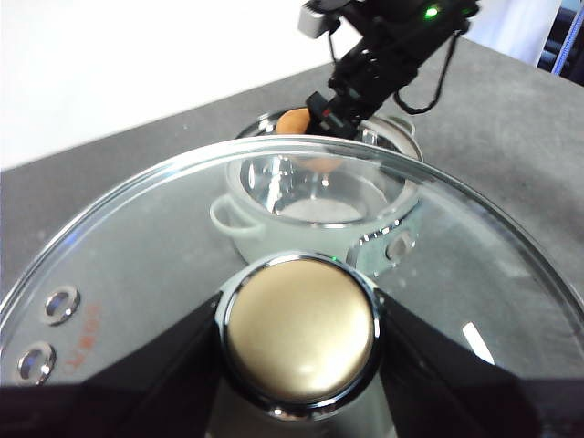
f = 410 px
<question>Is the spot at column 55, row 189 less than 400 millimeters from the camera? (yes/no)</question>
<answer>No.</answer>
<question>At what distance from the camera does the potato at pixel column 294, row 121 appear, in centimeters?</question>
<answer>About 47.4 centimeters.</answer>
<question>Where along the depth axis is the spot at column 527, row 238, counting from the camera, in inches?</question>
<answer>About 7.2 inches.</answer>
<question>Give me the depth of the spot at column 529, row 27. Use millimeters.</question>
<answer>About 1455 millimeters.</answer>
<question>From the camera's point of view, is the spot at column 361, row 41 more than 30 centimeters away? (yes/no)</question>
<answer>Yes.</answer>
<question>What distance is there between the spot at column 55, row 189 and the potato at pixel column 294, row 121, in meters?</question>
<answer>About 0.428 meters.</answer>
